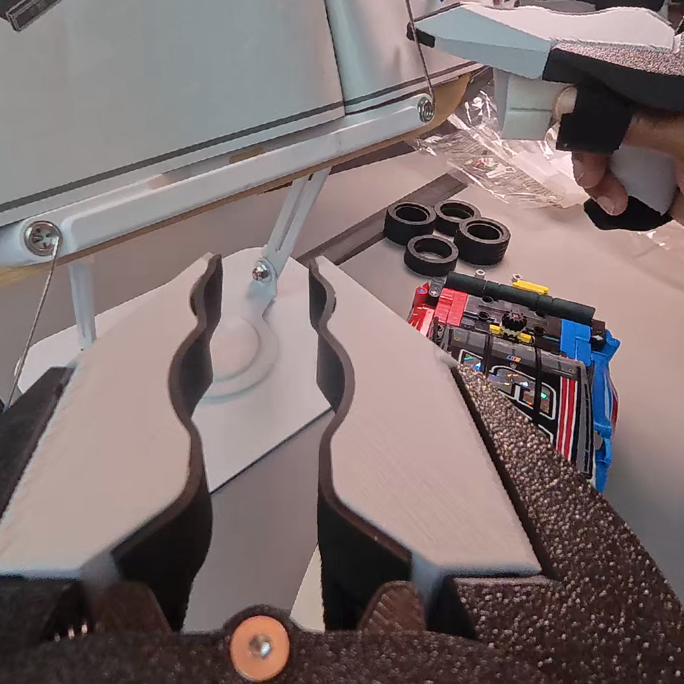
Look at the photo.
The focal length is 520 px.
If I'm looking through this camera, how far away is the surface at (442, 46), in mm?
Maybe 231 mm.
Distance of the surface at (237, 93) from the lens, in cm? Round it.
Roughly 19 cm.
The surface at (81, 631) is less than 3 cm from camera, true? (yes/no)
No
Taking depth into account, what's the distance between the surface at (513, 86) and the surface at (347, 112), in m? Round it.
Close to 0.07 m.
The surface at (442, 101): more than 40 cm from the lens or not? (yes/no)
No
